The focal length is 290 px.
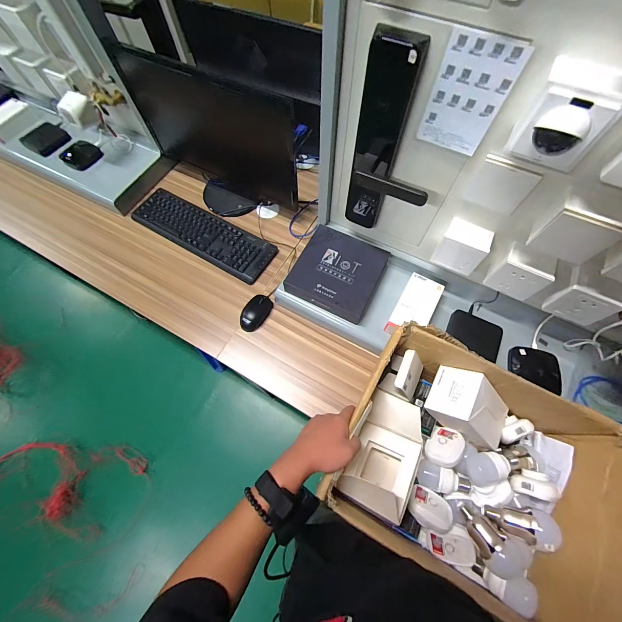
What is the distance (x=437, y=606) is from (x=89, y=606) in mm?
1594

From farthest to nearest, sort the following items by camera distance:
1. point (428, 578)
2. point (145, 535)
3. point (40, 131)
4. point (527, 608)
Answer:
point (145, 535), point (40, 131), point (527, 608), point (428, 578)

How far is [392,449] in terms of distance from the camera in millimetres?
538

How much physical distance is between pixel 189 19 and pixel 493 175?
99.8 centimetres

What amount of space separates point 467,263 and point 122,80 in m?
1.036

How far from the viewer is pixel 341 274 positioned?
699 millimetres

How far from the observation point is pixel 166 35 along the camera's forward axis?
2.984 ft

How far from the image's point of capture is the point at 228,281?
82.5 cm

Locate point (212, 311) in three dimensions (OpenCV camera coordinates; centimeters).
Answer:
(-27.1, 0.0, 79.4)

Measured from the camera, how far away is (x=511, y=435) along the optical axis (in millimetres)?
555

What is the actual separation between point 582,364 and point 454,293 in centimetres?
31.6

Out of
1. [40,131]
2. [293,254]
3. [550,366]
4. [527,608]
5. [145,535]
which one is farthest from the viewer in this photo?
[145,535]

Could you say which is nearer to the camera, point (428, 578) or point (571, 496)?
point (428, 578)

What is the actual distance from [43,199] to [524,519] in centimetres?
160.2

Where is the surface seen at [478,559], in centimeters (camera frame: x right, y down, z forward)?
(28.7, 42.5, 49.3)

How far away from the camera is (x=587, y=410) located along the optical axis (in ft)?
1.483

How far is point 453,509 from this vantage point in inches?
20.80

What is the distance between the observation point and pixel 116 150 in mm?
977

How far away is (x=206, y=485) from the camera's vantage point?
1459mm

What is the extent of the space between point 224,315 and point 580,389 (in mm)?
866

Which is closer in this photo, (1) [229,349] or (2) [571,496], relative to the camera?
(2) [571,496]

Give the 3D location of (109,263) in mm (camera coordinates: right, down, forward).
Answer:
(-638, -153, 911)
